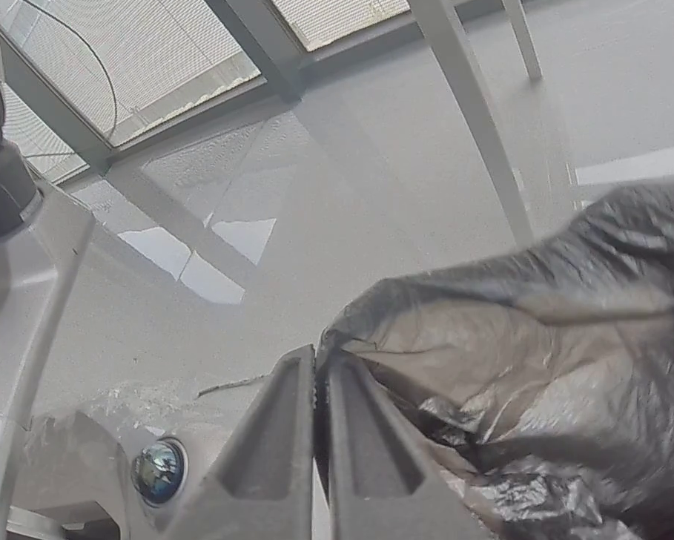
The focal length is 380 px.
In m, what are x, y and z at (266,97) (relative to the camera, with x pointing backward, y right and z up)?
(-1.178, -0.238, 0.569)

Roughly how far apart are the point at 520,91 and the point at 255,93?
34.72 inches

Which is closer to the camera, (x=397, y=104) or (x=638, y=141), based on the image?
(x=638, y=141)

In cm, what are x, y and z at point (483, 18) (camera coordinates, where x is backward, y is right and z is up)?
(-75.9, 37.3, 57.9)

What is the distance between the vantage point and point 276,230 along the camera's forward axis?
0.784 m

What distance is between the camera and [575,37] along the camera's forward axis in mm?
579

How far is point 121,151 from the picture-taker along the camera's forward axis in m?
1.728

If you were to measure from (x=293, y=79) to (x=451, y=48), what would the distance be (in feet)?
2.994

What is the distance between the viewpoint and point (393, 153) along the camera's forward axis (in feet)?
2.330

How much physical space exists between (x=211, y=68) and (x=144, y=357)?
0.982m

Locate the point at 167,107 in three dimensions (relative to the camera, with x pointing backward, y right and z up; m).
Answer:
(-1.415, -0.724, 0.654)

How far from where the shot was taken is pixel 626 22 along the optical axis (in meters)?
0.520

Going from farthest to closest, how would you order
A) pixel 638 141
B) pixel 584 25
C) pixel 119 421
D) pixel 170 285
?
pixel 170 285
pixel 584 25
pixel 638 141
pixel 119 421

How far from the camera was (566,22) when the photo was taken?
605mm

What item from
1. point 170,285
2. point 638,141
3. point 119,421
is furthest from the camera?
point 170,285

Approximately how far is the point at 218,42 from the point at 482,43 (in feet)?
2.787

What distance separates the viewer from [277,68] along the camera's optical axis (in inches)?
38.91

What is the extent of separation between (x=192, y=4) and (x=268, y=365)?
1075 millimetres

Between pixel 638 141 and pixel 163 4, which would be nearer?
pixel 638 141

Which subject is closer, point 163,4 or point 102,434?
point 102,434

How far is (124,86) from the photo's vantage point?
1360 mm

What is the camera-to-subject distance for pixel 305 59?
1.041m

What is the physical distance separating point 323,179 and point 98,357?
0.708m
